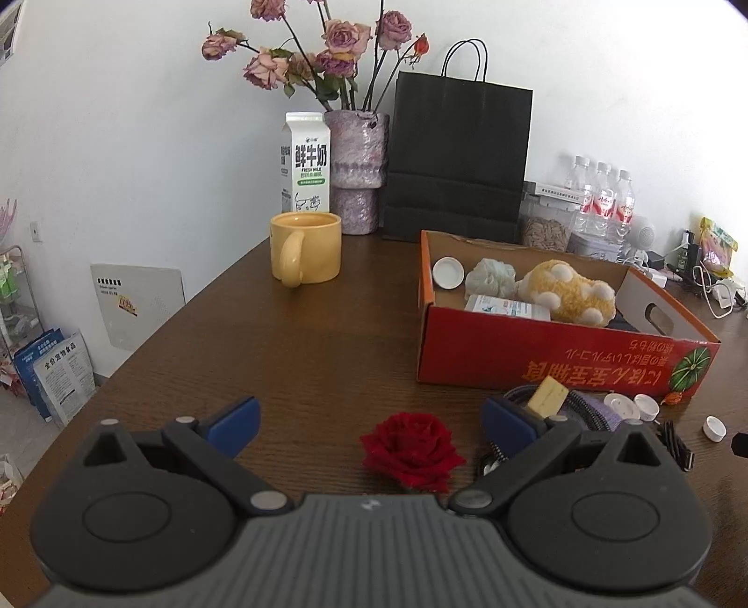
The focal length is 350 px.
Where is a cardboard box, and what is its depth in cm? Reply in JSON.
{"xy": [466, 349], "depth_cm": 25.5}
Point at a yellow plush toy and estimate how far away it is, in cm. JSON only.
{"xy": [580, 300], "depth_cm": 30.8}
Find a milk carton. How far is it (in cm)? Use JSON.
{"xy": [305, 138], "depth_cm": 53.1}
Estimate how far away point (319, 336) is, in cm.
33.9
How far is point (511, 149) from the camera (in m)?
0.548
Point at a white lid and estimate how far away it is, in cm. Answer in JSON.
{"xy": [448, 273], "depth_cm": 44.1}
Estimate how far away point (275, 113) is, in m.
0.662
